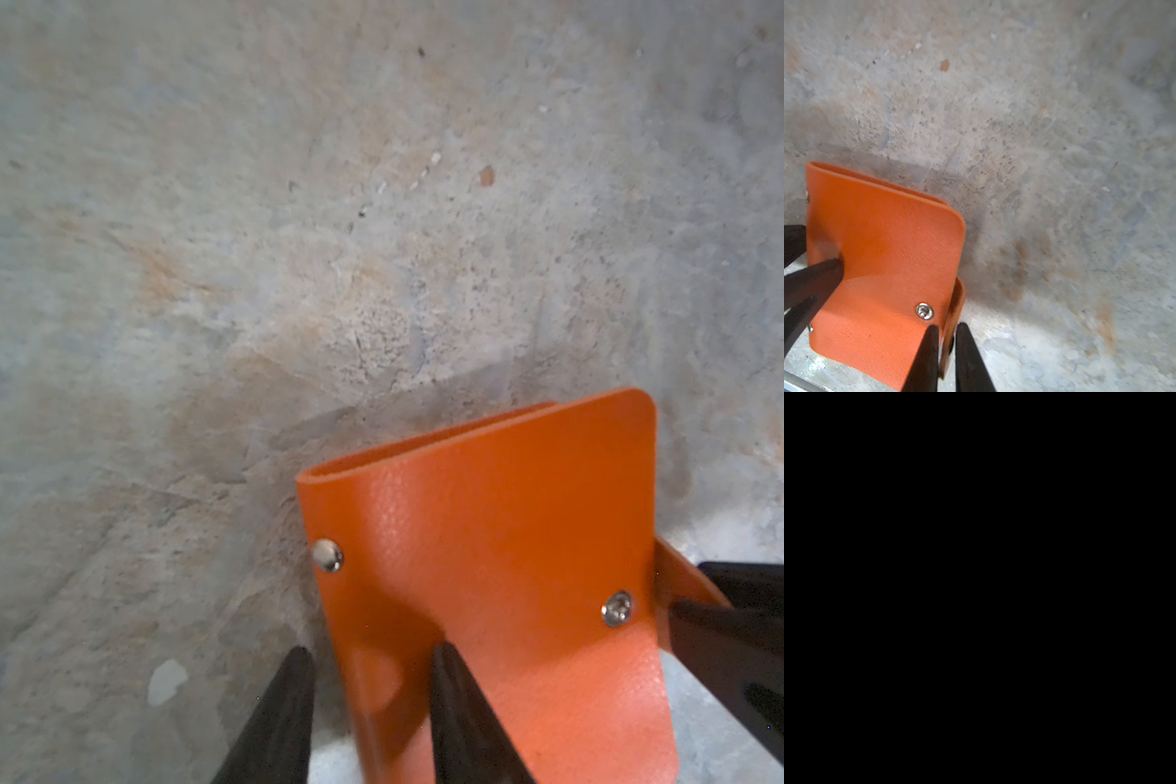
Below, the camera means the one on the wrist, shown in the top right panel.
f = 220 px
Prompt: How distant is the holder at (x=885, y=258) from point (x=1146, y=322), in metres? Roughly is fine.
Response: It's about 0.12 metres.

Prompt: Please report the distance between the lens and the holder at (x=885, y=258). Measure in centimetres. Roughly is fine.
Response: Estimated at 9 centimetres.

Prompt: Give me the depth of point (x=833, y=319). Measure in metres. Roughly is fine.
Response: I'd estimate 0.10 metres.

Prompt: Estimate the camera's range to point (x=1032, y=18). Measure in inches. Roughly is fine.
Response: Around 3 inches.

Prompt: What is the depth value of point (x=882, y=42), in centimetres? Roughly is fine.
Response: Close to 9 centimetres.

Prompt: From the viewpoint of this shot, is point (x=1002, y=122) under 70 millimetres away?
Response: No.

